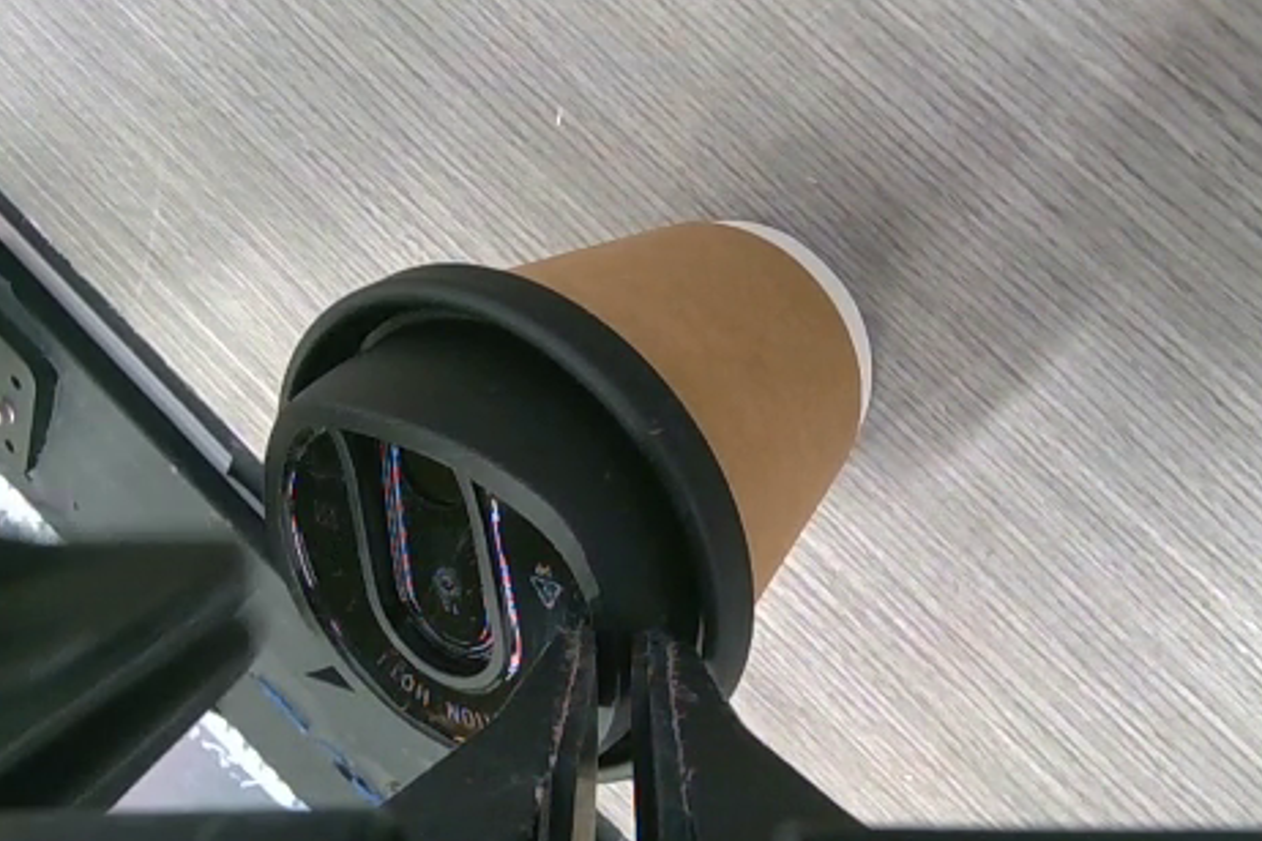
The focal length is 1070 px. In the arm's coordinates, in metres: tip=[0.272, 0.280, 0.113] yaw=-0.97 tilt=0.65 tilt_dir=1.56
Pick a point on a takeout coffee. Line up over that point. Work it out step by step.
Takeout coffee: pixel (697, 397)
Spot straight below the gripper: (801, 495)
Error right in the picture ≈ -0.001 m
Error up in the picture ≈ 0.032 m
Picture right, in the arm's axes = (cos(yaw), sin(yaw)) = (cos(-0.97), sin(-0.97)) = (0.565, -0.825)
Picture up, in the arm's axes = (-sin(yaw), cos(yaw)) = (0.825, 0.565)
Move = error right · picture right + error up · picture up = -0.001 · (0.565, -0.825) + 0.032 · (0.825, 0.565) = (0.026, 0.019) m
New position = tip + move = (0.272, 0.280) + (0.026, 0.019) = (0.298, 0.299) m
Distance to move = √(0.026² + 0.019²) = 0.032 m
Lined up before the move (within 0.02 m)? 0.032 ≥ 0.02, so no
